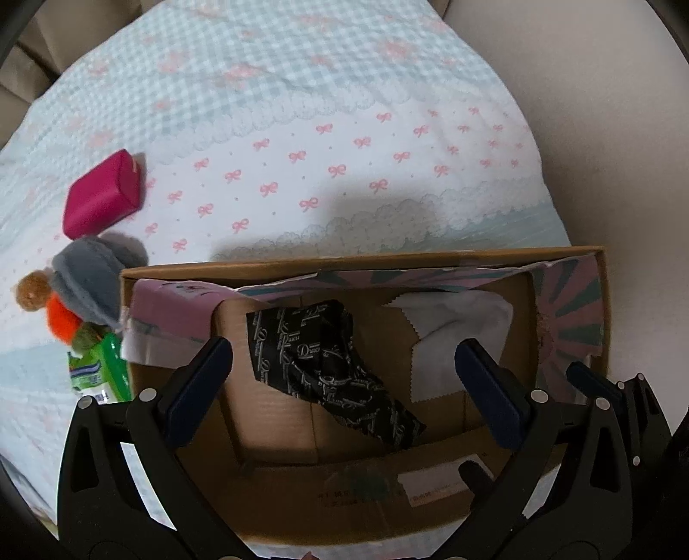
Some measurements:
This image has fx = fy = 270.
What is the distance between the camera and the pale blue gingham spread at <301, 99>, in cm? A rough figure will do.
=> Approximately 25 centimetres
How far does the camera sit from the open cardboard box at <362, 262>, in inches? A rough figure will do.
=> Approximately 5 inches
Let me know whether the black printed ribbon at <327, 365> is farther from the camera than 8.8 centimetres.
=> Yep
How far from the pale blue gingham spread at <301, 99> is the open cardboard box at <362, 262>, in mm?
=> Approximately 226 millimetres
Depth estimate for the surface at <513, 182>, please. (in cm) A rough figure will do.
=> Approximately 26 centimetres
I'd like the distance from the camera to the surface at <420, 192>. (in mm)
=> Approximately 246 millimetres
